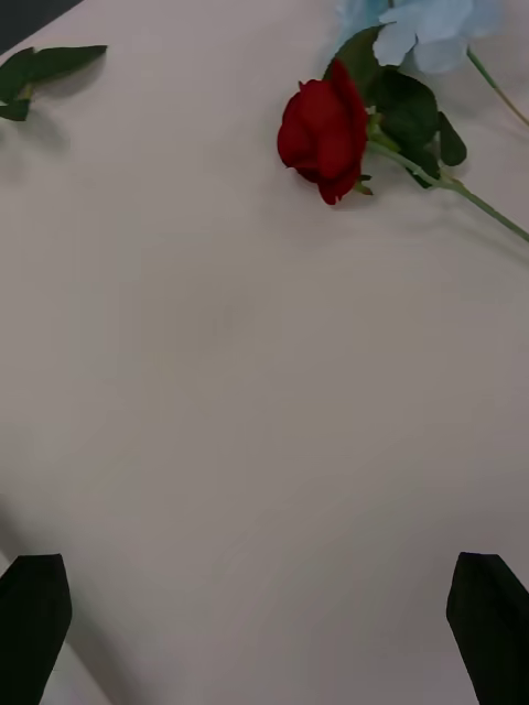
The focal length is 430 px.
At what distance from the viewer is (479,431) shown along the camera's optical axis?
0.320 metres

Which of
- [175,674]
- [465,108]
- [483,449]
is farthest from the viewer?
[465,108]

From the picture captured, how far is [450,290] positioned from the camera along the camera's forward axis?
34.2 cm

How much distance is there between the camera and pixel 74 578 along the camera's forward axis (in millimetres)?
291

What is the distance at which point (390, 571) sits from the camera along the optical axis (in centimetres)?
29.8

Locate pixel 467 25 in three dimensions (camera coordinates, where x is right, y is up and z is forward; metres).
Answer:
(0.143, 0.227, 0.297)

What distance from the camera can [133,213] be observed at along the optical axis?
348 millimetres

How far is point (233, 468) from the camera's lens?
0.309 meters

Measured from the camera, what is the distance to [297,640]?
0.943 ft

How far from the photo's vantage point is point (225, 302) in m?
0.334

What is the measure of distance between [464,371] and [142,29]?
1.335 ft

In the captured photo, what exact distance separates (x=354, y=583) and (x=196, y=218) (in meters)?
0.296

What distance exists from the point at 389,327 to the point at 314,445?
108mm

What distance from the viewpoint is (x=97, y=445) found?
12.19 inches

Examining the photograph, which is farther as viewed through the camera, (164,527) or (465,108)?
(465,108)

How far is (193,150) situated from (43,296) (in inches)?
6.73

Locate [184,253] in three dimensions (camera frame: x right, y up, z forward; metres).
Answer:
(-0.061, 0.078, 0.341)

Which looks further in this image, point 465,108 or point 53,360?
point 465,108

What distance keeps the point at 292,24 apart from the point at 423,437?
0.381m

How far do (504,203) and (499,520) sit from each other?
254 mm

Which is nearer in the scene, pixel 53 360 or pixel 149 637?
pixel 149 637

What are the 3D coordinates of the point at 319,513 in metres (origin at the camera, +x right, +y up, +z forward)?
(0.040, -0.114, 0.305)

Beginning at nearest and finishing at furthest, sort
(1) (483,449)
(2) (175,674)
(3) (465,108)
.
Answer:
(2) (175,674), (1) (483,449), (3) (465,108)
